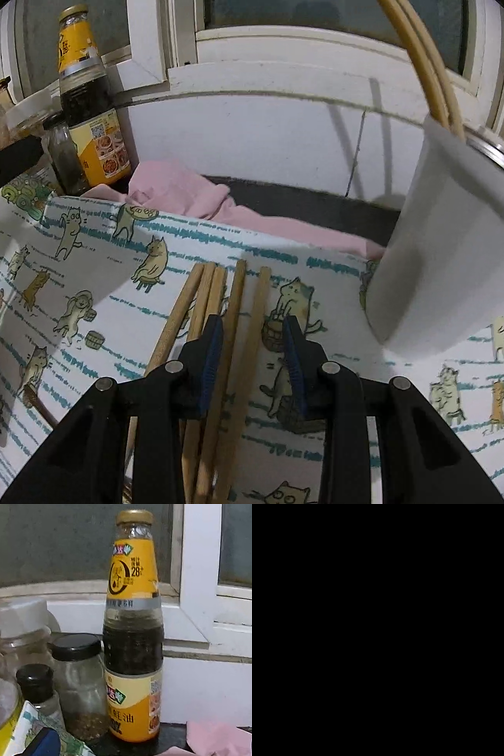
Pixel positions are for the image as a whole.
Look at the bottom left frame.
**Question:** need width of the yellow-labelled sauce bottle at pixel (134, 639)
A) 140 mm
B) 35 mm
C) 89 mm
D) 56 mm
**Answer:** D)

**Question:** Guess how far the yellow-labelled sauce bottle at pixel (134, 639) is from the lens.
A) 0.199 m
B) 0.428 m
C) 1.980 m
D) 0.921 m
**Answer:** A)

